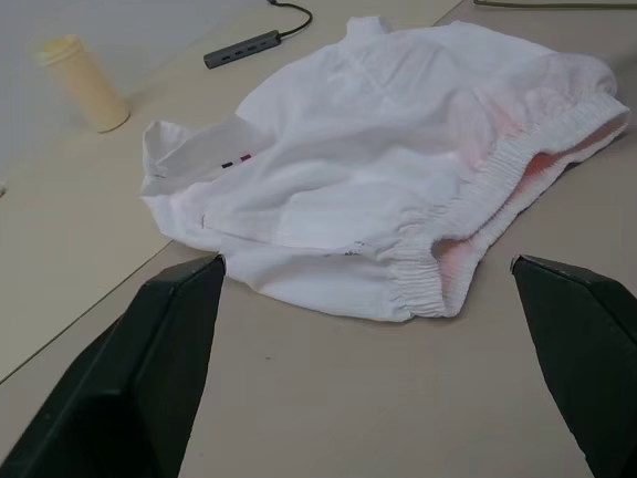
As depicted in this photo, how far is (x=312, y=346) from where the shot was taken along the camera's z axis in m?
0.28

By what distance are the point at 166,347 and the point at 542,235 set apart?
270 mm

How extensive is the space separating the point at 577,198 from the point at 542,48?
7.08 inches

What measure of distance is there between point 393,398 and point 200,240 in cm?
20.9

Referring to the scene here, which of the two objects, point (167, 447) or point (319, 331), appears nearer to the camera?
point (167, 447)

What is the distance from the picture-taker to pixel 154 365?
0.207ft

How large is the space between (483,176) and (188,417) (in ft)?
0.96

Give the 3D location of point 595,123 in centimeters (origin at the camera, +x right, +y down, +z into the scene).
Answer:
(20.3, -8.5, 31.4)

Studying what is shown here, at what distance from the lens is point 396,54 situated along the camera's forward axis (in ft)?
1.36

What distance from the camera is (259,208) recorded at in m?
0.38

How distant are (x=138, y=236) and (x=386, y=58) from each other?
0.965 ft

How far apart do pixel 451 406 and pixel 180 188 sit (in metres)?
0.31

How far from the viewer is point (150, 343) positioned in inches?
2.51

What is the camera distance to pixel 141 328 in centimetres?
6.6

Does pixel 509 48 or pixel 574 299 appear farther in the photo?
pixel 509 48

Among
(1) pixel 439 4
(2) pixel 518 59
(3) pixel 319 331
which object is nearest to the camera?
(3) pixel 319 331

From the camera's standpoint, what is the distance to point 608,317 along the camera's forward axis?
0.07 meters

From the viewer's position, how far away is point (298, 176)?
0.39 meters

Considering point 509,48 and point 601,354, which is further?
point 509,48

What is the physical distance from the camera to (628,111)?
316 millimetres

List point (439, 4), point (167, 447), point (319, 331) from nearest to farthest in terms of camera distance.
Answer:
point (167, 447) → point (319, 331) → point (439, 4)

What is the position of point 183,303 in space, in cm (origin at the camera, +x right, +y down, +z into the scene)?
(-2.3, 1.1, 7.4)

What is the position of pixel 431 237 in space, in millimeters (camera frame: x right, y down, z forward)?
(74, -1, 285)
